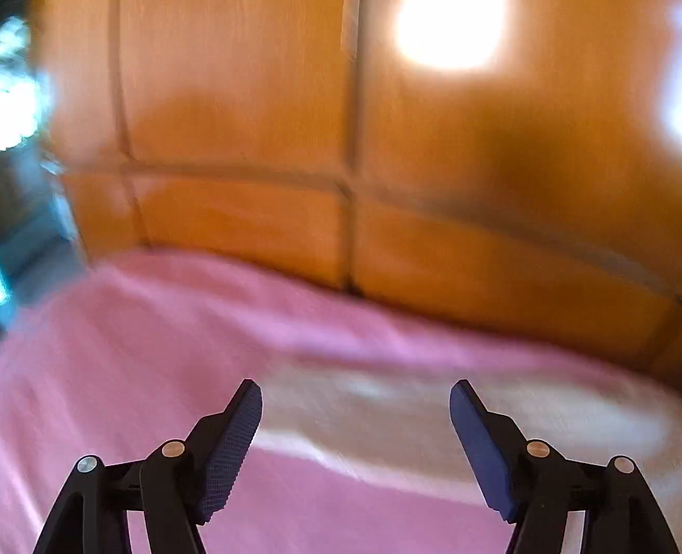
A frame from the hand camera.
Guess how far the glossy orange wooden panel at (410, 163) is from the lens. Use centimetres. 25.9 centimetres
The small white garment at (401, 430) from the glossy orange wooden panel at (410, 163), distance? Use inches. 8.5 inches
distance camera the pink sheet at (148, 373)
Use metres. 0.248 metres
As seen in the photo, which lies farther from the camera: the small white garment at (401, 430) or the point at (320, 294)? The point at (320, 294)
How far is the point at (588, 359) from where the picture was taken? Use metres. 0.251 metres
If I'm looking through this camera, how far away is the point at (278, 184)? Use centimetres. 32.2 centimetres
